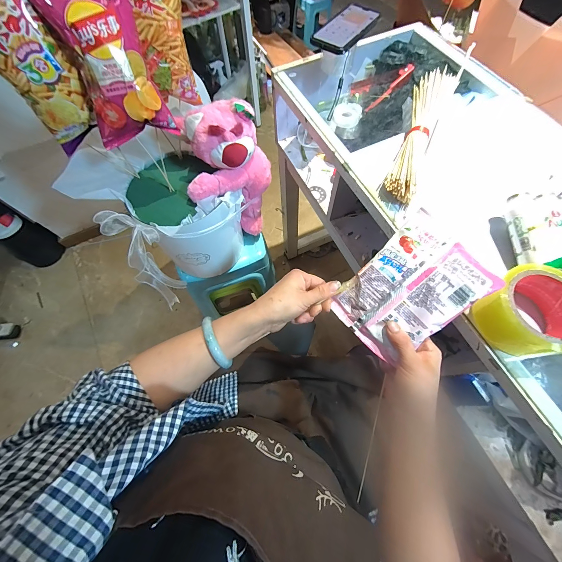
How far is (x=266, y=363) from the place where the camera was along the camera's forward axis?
509 millimetres

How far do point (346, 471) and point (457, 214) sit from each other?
0.47 m

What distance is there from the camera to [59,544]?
131mm

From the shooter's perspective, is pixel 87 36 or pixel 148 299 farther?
pixel 148 299

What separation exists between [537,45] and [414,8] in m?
0.76

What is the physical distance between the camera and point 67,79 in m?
0.39

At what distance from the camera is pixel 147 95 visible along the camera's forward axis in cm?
40.3

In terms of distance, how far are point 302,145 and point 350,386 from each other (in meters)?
0.61

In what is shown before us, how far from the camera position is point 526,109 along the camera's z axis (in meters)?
0.50

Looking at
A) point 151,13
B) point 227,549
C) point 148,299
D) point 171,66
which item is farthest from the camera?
point 148,299

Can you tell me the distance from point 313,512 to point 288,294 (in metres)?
0.21

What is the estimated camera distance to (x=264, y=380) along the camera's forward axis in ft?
1.66

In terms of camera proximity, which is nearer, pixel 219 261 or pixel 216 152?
pixel 216 152

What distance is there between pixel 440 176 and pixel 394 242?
0.615 feet

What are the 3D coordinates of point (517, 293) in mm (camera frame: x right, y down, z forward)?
(331, 18, 358)

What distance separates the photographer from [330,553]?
0.676 feet

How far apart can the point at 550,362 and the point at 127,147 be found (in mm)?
827

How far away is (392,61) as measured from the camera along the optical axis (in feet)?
1.97

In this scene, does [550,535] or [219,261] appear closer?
[550,535]

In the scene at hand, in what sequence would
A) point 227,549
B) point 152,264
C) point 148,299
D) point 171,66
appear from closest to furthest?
point 227,549 → point 171,66 → point 152,264 → point 148,299

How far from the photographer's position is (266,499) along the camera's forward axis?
202mm

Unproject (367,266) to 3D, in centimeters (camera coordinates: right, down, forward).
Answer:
(11.4, -2.0, 33.9)

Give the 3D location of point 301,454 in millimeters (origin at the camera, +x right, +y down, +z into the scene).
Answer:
(26, 215, 319)
